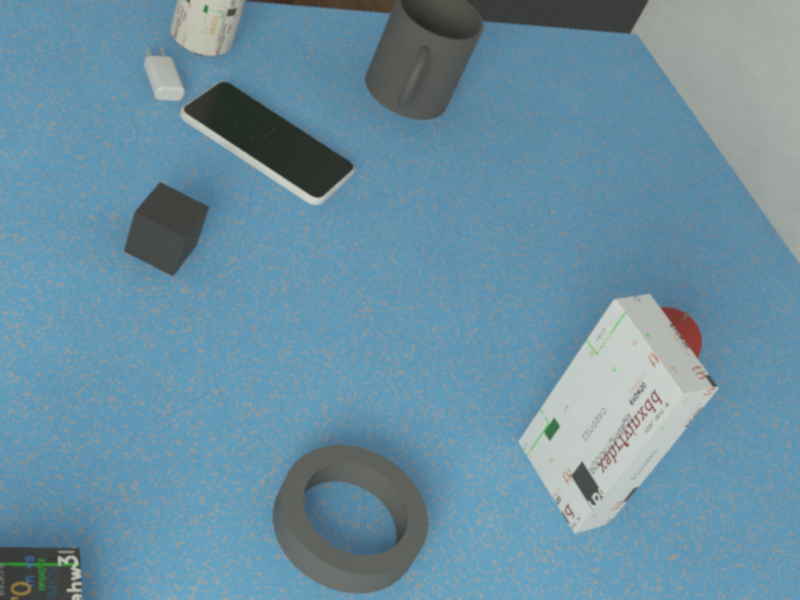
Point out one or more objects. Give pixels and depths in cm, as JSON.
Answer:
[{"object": "block", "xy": [166, 228], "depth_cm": 97.4}, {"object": "phone", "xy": [268, 142], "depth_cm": 114.4}]

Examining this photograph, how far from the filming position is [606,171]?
1313 mm

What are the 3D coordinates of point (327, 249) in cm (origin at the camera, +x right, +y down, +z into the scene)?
(-6.2, -4.3, 108.6)

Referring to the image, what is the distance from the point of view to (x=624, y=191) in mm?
1299

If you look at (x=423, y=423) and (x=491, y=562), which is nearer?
(x=491, y=562)

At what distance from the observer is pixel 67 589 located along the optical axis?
30.01 inches

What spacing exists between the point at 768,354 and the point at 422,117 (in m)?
0.404

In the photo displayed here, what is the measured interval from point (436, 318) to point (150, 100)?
1.074 feet

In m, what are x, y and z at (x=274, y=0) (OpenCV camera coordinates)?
(-0.211, -0.503, 2.133)

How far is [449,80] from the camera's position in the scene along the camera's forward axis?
1.236 m

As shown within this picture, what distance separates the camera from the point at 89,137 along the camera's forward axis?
1.079 meters

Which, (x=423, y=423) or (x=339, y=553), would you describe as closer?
(x=339, y=553)

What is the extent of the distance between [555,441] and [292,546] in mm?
230

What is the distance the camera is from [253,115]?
1.163 meters

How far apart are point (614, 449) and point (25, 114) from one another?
0.562 m

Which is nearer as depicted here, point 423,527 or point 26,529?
point 26,529

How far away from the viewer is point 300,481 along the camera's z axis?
87.8 centimetres

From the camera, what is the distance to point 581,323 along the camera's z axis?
1.134 meters
